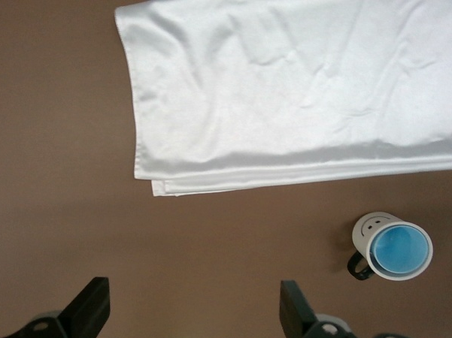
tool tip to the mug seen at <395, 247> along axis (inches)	12
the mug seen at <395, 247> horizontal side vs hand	right
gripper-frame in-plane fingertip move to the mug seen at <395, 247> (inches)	right 12, then down 3
